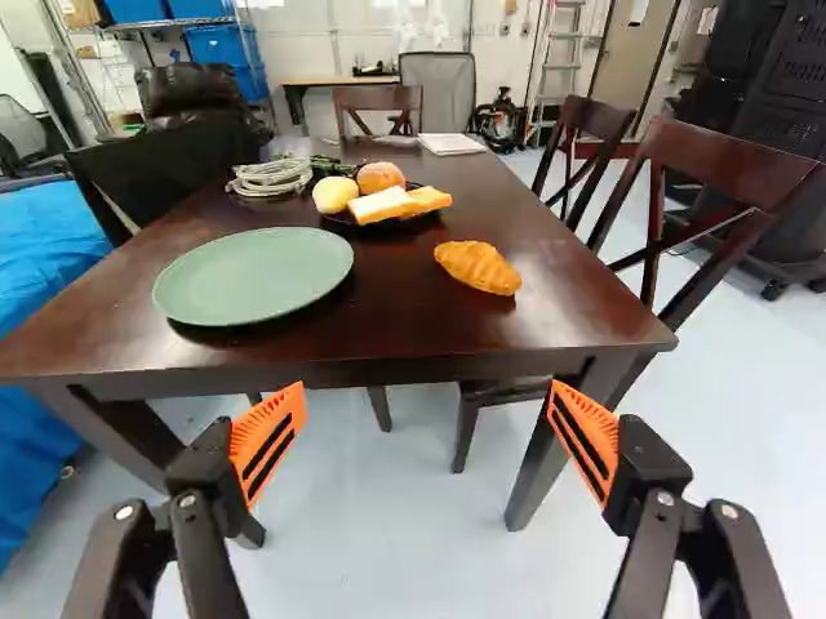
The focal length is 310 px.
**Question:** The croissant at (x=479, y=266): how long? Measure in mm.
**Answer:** 132 millimeters or so.

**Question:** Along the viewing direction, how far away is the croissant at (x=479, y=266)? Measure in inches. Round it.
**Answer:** It's about 16 inches away.

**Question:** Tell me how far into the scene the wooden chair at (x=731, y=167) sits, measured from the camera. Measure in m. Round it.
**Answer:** Looks like 0.52 meters.

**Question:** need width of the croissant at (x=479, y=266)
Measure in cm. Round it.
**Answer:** The croissant at (x=479, y=266): about 6 centimeters.

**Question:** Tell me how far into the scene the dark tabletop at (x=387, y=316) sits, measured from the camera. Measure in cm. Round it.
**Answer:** Around 37 centimeters.

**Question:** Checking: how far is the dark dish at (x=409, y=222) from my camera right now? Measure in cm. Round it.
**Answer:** Estimated at 58 centimeters.

